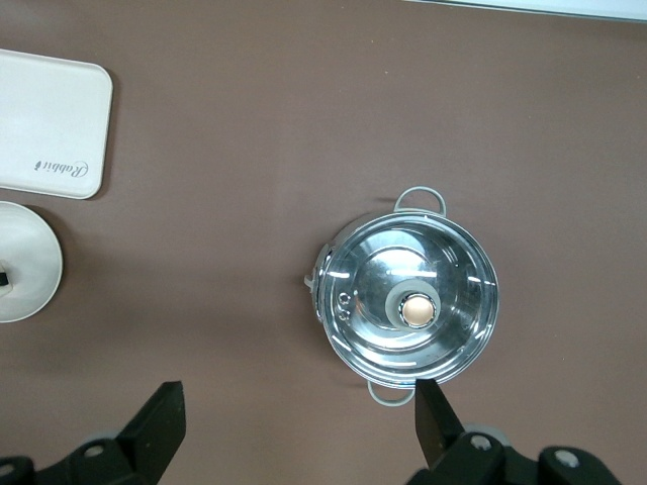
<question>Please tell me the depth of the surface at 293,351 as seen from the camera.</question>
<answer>665 millimeters</answer>
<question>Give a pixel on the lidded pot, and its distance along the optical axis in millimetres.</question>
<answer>406,297, 486 millimeters</answer>
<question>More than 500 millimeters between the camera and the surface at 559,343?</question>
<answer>Yes</answer>
